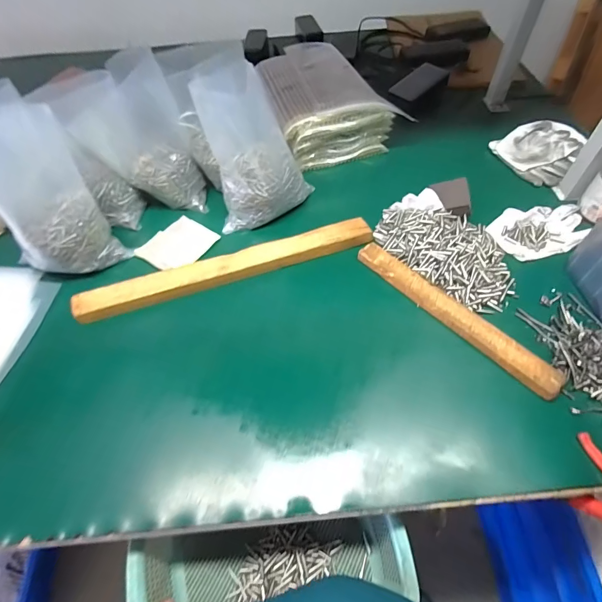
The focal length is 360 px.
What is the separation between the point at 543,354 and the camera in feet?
1.474

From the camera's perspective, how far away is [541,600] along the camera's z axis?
2.313 ft

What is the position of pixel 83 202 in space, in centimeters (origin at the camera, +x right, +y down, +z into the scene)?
(-32.5, -14.8, 53.8)

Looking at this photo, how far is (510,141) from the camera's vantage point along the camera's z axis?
26.19 inches

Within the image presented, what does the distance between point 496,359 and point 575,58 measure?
165.5 centimetres

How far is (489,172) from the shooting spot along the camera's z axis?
67.8cm

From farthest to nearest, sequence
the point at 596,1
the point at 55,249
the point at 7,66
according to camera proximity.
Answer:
1. the point at 596,1
2. the point at 7,66
3. the point at 55,249

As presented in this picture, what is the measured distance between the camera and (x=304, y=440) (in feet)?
1.361

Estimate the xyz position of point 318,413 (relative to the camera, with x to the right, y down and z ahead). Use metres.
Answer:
(0.021, 0.135, 0.432)

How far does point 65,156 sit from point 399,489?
0.619 m

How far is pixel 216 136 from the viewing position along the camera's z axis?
532 millimetres

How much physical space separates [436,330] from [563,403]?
162 millimetres

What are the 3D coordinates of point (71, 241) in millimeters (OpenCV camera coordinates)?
(-325, -84, 509)

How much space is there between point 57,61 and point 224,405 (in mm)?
1057

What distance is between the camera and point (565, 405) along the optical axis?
418 millimetres

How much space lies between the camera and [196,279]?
0.531 meters

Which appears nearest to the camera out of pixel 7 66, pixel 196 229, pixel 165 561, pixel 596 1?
pixel 165 561

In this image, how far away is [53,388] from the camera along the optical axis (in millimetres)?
489

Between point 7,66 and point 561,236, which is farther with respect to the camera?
point 7,66

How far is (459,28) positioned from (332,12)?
3.912ft

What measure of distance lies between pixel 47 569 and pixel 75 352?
0.753 metres

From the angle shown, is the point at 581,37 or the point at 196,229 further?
the point at 581,37

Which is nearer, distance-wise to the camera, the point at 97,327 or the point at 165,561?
the point at 165,561
